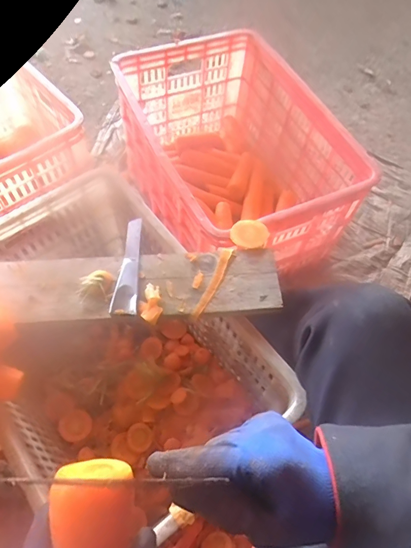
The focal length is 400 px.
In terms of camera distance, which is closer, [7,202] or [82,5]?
[7,202]

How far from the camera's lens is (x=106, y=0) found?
1429mm

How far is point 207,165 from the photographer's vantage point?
1.09 m

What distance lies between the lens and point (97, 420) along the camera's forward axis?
77.5 centimetres

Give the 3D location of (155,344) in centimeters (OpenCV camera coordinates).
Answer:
(-10.2, 14.4, 82.1)

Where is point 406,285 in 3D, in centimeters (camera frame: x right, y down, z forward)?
(46.9, 2.8, 94.4)

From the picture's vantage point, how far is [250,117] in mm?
1025

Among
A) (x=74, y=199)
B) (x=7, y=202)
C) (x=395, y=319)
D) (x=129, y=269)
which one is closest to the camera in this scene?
(x=395, y=319)

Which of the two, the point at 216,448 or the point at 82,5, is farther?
the point at 82,5

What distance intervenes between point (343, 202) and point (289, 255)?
0.17 m

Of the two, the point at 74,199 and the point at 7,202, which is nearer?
the point at 74,199

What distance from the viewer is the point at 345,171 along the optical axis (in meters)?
0.78

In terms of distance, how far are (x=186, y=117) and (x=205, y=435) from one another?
756 mm

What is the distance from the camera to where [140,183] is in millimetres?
968

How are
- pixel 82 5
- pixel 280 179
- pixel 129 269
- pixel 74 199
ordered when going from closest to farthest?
pixel 129 269 → pixel 74 199 → pixel 280 179 → pixel 82 5

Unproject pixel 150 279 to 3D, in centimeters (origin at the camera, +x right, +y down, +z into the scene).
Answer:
(-7.9, 0.8, 58.8)

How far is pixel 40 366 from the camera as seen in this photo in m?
0.80

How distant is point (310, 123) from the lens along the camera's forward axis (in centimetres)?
83.1

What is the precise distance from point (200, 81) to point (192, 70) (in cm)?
3.8

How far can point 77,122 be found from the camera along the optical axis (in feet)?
2.52

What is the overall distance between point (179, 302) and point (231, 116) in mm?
699

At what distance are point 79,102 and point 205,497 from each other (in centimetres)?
122.9

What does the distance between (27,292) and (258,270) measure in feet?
1.09
